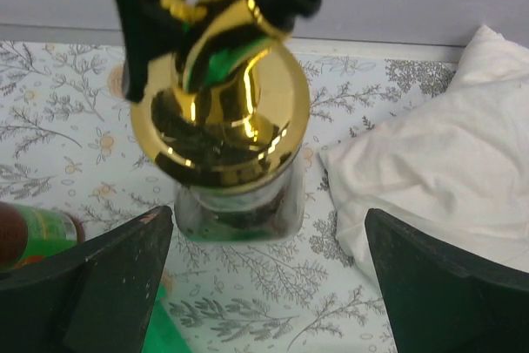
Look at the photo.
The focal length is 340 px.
Along the gripper's pointing direction, how far is the fingertip plane from the white cloth near (463, 167)?
Only counting the approach direction, the white cloth near (463, 167) is forward of the fingertip plane by 9.5 cm.

distance left right from fingers to the white cloth near (463, 167)?
Lining my fingers up with the white cloth near (463, 167) takes a sideways move of 15.3 cm right.

